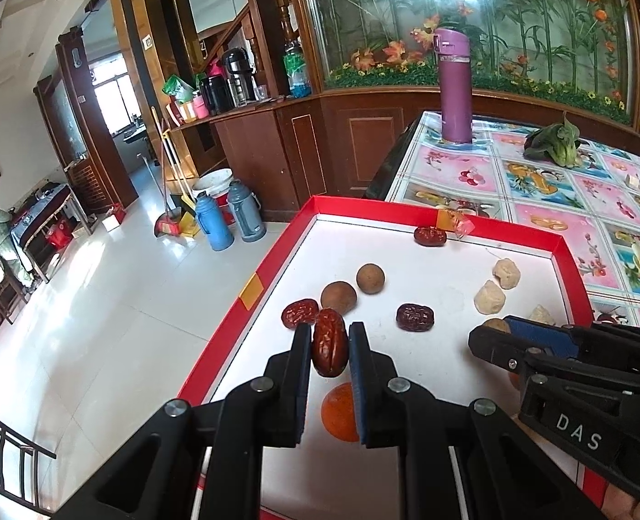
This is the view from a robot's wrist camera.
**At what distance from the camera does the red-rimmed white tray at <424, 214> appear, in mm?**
around 247 mm

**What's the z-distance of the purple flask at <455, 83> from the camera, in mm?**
around 385 mm

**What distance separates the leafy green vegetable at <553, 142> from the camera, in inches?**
around 12.7 in

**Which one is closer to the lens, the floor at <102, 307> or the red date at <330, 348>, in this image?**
the red date

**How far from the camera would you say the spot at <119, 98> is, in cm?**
around 336.3 cm

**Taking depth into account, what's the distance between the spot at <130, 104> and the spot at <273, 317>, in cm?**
around 554.3 cm

